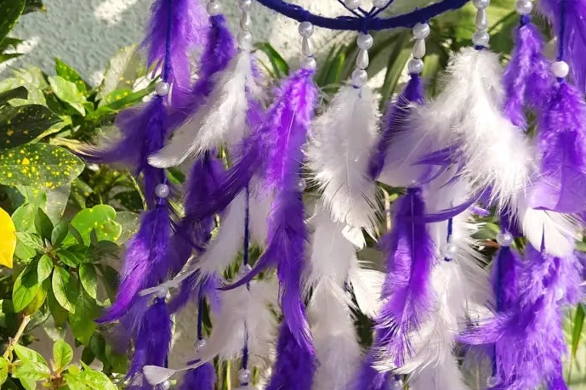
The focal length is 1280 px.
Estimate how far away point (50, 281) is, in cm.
71.1
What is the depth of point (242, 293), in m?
0.75
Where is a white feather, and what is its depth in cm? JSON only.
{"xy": [480, 125], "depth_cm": 65.7}
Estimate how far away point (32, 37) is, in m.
1.10
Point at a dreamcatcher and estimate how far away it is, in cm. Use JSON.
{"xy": [280, 186], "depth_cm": 70.8}
